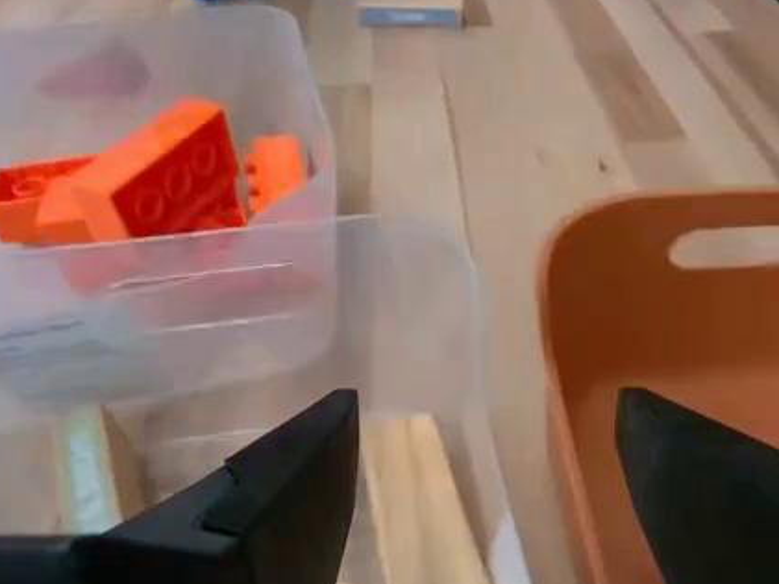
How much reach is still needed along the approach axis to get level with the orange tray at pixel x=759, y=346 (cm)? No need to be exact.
Approximately 9cm.
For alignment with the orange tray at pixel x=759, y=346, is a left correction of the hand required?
No.
